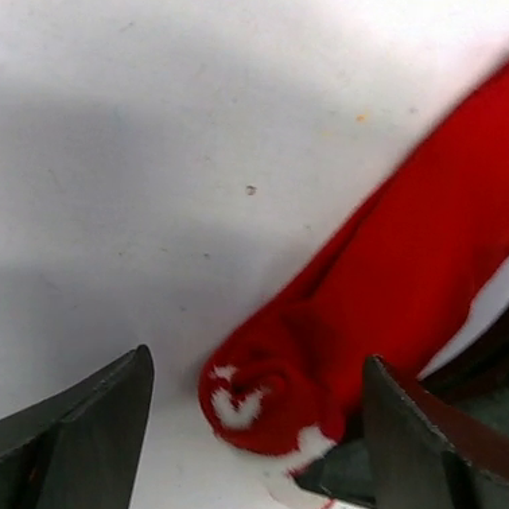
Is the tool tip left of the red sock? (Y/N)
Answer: Y
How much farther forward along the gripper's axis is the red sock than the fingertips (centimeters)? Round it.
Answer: approximately 4 cm
